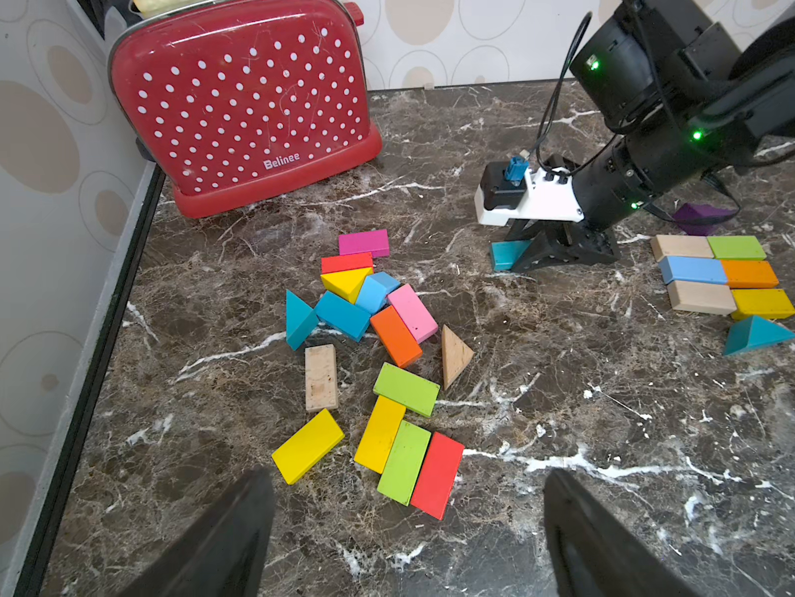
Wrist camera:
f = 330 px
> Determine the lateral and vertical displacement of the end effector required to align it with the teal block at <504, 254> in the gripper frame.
0.119 meters right and 0.046 meters down
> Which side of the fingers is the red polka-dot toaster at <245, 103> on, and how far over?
0.165 meters left
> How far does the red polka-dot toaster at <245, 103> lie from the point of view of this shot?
0.348 meters
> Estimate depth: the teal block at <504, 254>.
0.393 meters
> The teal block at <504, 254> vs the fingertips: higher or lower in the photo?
higher
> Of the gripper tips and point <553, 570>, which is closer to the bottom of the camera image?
point <553, 570>
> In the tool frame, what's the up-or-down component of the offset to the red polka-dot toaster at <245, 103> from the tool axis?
0.101 meters up
